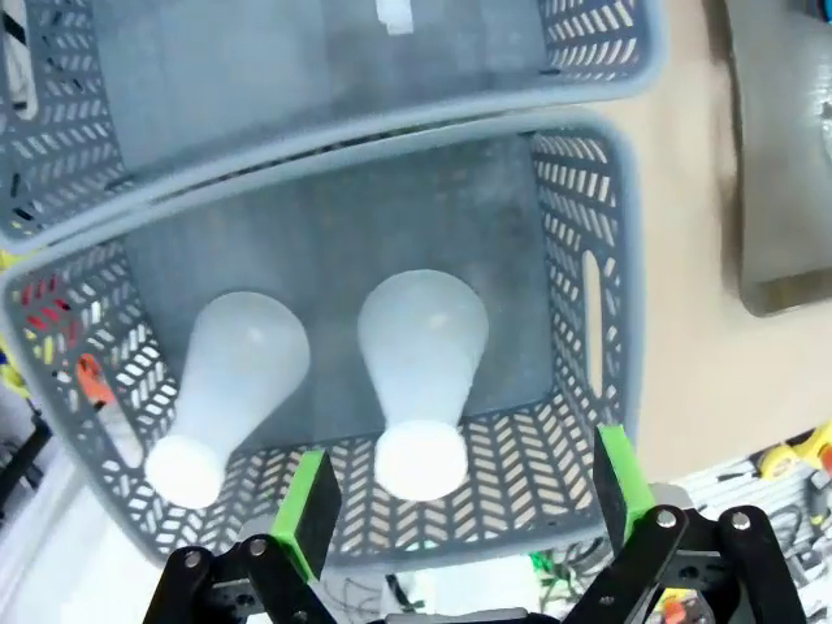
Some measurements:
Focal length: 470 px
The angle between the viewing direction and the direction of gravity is 25 deg.
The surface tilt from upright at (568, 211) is 3 deg.
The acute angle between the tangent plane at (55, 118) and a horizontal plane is 88 deg.
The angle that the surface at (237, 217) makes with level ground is 1 deg.
